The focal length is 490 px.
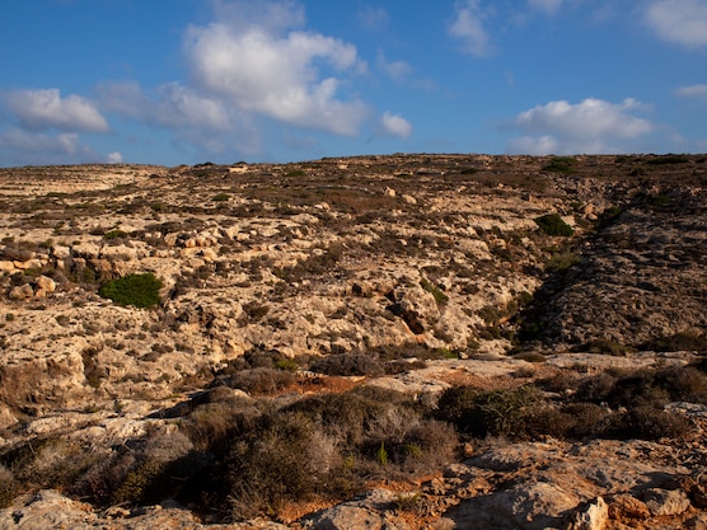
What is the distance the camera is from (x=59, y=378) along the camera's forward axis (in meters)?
13.1

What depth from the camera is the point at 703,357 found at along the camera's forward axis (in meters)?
13.2

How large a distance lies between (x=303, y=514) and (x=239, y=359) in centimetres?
1054

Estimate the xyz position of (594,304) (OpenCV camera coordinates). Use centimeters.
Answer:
(972, 159, 2031)

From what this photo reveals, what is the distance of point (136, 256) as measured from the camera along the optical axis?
1953cm

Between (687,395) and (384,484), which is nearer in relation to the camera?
(384,484)

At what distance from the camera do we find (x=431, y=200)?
119 ft

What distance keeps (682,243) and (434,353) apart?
56.0 feet

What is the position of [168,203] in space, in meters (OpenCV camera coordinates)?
(-11.55, -3.80, 30.44)

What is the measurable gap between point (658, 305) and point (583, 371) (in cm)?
919

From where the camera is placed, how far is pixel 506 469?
20.9ft

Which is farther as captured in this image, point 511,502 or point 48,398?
point 48,398

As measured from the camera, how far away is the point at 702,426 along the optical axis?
24.2ft

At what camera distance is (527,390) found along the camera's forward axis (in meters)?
8.53

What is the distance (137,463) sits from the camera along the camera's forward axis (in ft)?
21.3

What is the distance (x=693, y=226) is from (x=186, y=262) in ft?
88.9

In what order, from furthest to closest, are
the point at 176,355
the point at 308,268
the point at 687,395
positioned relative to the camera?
the point at 308,268
the point at 176,355
the point at 687,395

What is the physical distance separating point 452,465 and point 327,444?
66.9 inches

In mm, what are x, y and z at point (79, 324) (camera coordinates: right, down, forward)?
(-8529, 1860, 15094)

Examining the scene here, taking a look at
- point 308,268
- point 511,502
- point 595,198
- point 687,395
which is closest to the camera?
point 511,502

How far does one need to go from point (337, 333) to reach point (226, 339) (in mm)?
3817

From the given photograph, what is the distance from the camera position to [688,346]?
645 inches

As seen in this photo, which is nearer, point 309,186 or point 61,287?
point 61,287
